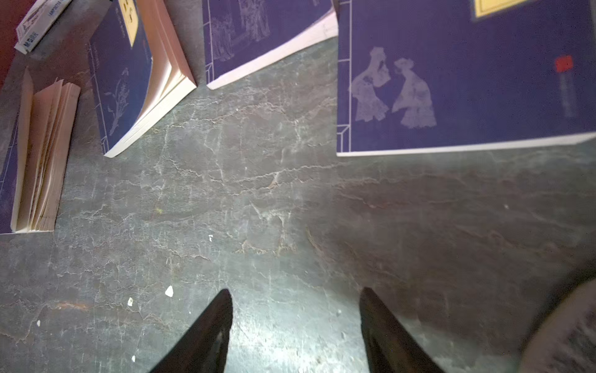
Prompt: To keep a napkin apart from the cover at (119, 53), which side of the photo, left or right, should it be placed on?
Response: right

Prompt: Which side edge of the image, left or right, would the cover at (119, 53) reach first if pushed sideways along the shortest route out?
Response: left

